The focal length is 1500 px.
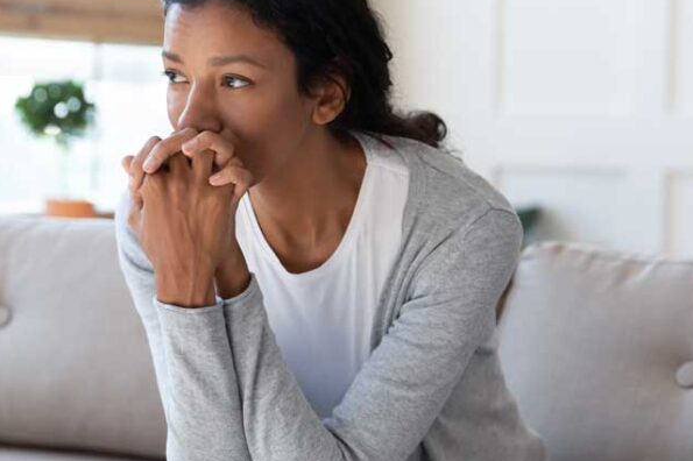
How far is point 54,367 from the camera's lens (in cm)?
209

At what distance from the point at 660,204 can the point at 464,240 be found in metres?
2.56

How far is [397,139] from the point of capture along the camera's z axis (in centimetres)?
163

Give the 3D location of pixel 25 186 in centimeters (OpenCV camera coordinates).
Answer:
(-78, -11, 364)

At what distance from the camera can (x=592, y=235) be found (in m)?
4.05

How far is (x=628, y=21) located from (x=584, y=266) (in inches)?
87.7

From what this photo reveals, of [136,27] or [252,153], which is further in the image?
[136,27]

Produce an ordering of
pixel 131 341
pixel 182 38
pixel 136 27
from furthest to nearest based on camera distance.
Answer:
pixel 136 27, pixel 131 341, pixel 182 38

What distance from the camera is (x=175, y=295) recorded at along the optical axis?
1399 mm

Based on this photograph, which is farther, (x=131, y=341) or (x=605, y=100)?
(x=605, y=100)

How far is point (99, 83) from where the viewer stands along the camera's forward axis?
148 inches

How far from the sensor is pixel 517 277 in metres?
1.96

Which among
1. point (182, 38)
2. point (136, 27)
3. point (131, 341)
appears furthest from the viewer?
point (136, 27)

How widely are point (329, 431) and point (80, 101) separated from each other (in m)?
1.94

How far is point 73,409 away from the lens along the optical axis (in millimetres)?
2074

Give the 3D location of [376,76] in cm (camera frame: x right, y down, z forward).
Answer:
(3, -16, 157)

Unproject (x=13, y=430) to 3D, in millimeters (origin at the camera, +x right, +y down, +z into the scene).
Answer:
(-471, 283, 2108)

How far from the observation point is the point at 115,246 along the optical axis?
2.17m

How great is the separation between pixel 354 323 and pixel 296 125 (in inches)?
8.3

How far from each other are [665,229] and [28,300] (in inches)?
87.1

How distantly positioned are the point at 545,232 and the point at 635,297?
86.7 inches

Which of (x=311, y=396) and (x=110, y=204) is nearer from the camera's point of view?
(x=311, y=396)

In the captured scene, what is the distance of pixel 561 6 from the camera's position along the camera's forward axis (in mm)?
4071
